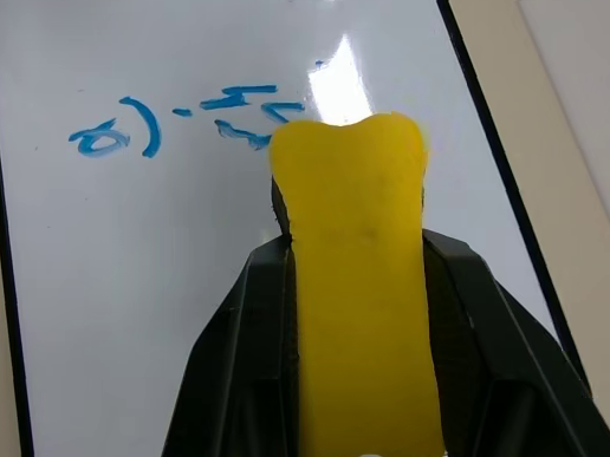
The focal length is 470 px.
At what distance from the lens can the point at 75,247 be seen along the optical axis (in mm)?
168

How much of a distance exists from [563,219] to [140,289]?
15.4 centimetres

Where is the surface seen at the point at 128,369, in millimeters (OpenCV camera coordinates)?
(-60, 48, 160)

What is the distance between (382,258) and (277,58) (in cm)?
11.8

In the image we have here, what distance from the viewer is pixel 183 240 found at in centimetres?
16.6

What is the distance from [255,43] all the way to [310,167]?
109 millimetres

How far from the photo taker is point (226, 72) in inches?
6.92

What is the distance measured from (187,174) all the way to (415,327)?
0.12 meters

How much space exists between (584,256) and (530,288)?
0.03m

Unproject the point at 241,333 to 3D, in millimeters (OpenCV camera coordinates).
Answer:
(-9, 15, 68)

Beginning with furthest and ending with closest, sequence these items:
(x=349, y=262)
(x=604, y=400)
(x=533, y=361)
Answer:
(x=604, y=400) > (x=349, y=262) > (x=533, y=361)

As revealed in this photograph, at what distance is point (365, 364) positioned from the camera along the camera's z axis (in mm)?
79

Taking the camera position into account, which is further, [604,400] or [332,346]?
[604,400]

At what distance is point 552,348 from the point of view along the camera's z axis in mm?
65

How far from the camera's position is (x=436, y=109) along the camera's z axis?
0.558 feet

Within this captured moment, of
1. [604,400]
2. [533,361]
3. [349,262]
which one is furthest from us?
[604,400]

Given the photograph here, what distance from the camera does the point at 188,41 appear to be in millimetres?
179

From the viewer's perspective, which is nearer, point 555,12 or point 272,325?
point 272,325

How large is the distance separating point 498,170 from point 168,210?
121 mm

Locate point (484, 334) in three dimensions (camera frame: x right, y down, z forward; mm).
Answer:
(25, 15, 66)

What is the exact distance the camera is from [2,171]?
17.5 centimetres

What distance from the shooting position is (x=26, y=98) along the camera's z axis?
180 millimetres

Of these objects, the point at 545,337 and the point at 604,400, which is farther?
the point at 604,400
